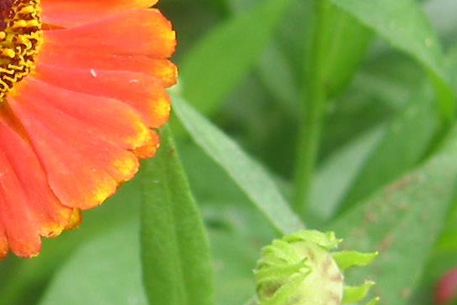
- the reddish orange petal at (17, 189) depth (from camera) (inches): 8
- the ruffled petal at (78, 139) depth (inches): 8
